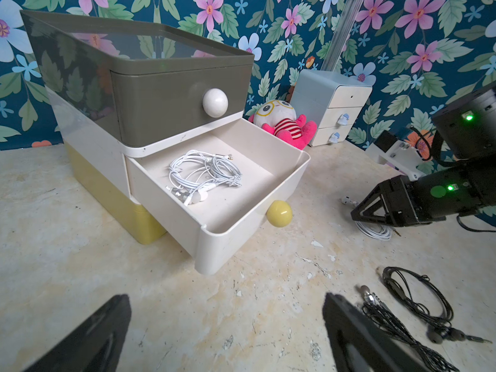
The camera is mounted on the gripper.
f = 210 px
<question>Which way is the white knob at (x=214, y=97) from the fingertips, left or right, and how far, in millimetres?</question>
<answer>17mm to the left</answer>
<question>How far is the yellow knob at (x=278, y=214) beyond where the jaws currently end, along the gripper axis, in millimetres?</question>
<answer>122mm</answer>
<question>Does the yellow knob at (x=278, y=214) lie on the left-hand or right-hand side of the gripper?</question>
<answer>right</answer>
<question>What's the gripper-frame vertical offset between the gripper's line and the white knob at (x=214, y=97), in millimetres?</question>
<answer>67mm up</answer>
